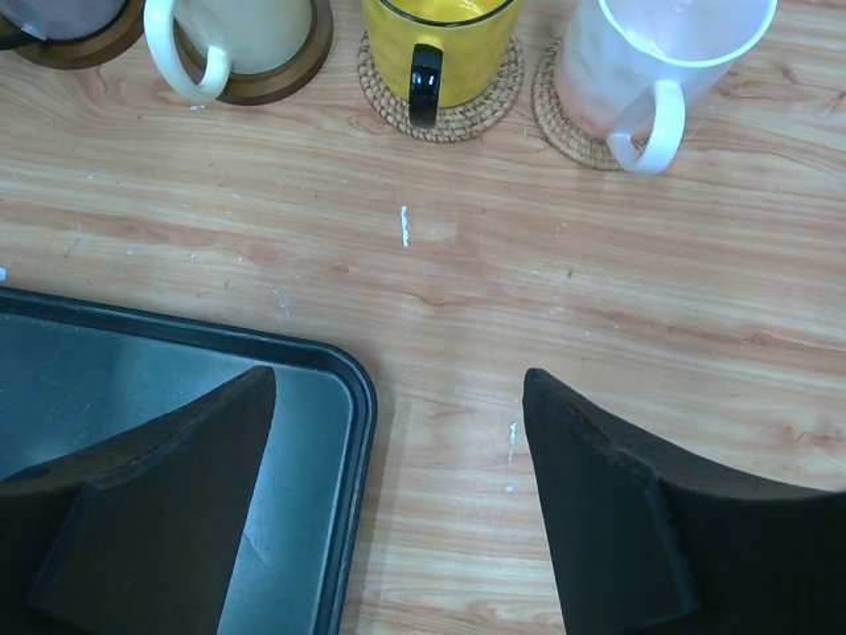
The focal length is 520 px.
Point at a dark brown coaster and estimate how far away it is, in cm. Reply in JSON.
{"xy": [257, 89], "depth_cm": 32.0}
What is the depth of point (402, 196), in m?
0.326
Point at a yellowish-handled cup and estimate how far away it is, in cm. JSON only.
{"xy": [439, 49], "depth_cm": 24.8}
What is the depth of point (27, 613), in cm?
6.0
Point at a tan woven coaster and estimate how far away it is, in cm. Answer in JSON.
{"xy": [463, 122], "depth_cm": 32.7}
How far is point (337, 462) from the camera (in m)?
0.303
